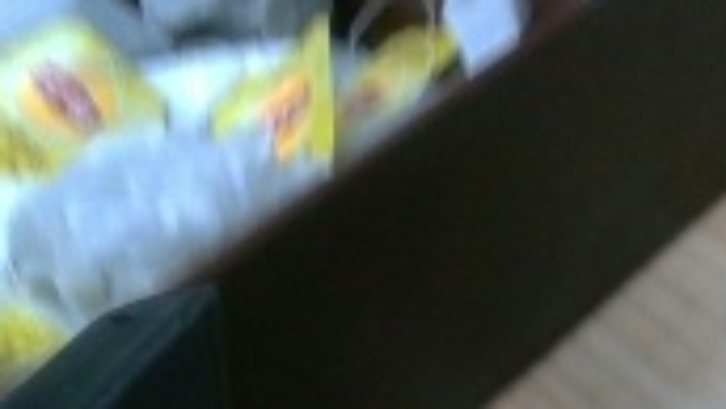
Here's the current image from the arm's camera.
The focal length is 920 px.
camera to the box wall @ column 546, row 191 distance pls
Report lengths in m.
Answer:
0.131 m
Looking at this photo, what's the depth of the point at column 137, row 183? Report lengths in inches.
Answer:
4.5 in
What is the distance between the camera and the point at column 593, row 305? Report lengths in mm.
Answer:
156 mm
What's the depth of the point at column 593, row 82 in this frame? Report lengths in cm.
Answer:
12.5 cm
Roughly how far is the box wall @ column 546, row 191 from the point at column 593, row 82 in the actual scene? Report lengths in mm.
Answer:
17 mm
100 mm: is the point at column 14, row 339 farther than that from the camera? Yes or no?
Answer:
yes
